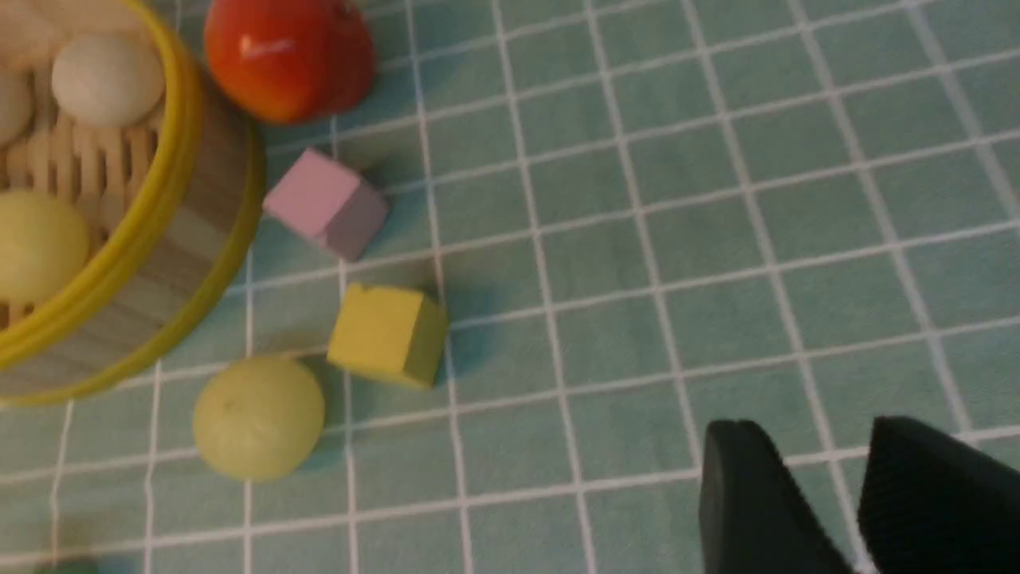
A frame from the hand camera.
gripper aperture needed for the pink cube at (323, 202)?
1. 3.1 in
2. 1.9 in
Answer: 2
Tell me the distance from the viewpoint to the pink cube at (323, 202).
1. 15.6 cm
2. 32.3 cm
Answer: 2
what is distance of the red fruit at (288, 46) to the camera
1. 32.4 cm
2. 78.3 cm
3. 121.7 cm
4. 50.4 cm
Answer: 1
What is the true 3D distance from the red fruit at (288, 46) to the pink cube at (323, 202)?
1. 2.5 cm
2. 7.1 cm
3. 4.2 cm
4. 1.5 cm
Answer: 2
